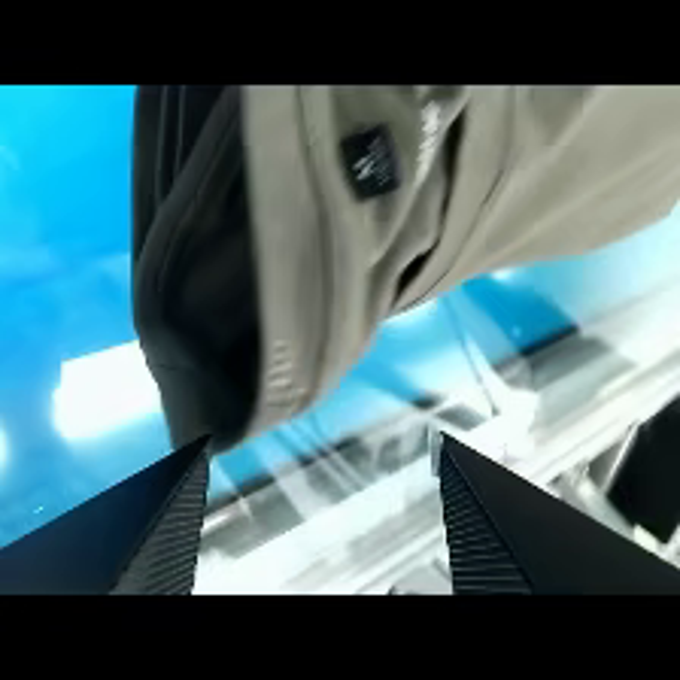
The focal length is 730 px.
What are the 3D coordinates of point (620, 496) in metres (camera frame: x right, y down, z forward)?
(0.309, 0.147, 0.741)

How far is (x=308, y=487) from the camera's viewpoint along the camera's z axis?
38.5 cm

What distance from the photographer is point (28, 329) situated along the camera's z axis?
0.727 ft

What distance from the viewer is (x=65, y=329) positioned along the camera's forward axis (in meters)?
0.230

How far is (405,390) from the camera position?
40.1 centimetres

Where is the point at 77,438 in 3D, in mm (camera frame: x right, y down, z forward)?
(-85, 31, 260)

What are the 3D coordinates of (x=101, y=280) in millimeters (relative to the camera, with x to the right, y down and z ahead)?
(-67, -22, 228)

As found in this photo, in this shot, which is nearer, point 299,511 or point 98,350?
point 98,350

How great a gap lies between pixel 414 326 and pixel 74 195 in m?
0.207

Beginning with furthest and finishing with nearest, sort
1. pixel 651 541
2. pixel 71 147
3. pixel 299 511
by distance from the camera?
pixel 651 541 → pixel 299 511 → pixel 71 147

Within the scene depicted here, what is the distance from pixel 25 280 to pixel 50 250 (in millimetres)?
11

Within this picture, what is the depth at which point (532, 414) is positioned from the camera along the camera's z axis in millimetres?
535

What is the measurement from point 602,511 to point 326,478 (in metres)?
0.305

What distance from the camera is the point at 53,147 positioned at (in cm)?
19.3

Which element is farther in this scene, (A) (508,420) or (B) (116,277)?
(A) (508,420)

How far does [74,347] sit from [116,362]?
0.019m

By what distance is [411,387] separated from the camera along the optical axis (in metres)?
0.404

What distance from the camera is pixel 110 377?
0.253m

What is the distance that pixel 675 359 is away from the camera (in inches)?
27.62

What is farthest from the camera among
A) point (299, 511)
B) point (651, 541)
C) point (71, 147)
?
point (651, 541)

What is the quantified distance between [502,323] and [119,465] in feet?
0.813

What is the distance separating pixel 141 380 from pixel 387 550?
282 millimetres
